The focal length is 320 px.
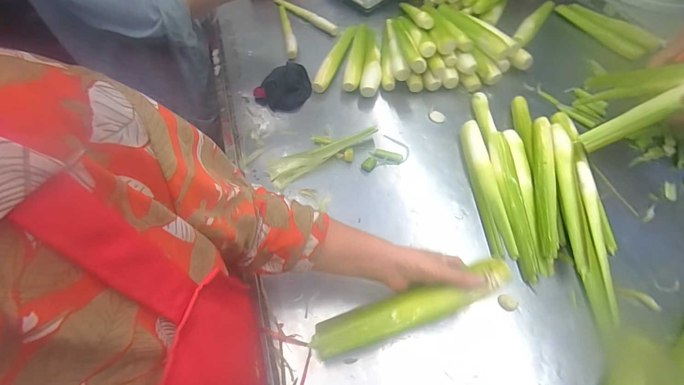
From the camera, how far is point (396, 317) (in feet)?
1.297

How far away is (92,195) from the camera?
14.9 centimetres

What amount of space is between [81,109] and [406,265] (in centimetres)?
34.9

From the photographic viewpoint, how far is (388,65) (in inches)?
27.88

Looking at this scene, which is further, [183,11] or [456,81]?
[456,81]

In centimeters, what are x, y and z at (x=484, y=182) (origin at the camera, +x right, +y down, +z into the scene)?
(26.3, -1.9, 58.3)

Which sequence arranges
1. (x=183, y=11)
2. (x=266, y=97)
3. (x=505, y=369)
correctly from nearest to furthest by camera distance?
(x=505, y=369) < (x=183, y=11) < (x=266, y=97)

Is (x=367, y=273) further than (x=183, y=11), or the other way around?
(x=183, y=11)

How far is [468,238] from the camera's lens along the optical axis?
55.4cm

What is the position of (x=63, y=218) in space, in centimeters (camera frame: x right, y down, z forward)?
(-12.5, 1.2, 14.3)

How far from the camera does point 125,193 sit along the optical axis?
0.531ft

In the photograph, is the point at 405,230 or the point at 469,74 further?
the point at 469,74

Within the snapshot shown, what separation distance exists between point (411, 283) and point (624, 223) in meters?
0.444

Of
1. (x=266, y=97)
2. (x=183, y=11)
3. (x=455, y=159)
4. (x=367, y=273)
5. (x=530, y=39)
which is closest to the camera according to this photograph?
(x=367, y=273)

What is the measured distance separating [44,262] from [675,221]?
2.760 feet

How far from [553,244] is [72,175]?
0.592 meters

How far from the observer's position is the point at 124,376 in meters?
0.175

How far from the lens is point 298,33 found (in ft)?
2.952

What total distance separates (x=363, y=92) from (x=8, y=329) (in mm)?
667

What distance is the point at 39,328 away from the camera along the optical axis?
0.140 m

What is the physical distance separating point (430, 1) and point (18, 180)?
0.958 m

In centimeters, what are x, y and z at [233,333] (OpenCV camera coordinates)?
(-8.2, 10.7, 24.0)

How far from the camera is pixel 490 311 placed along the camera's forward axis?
0.490 m
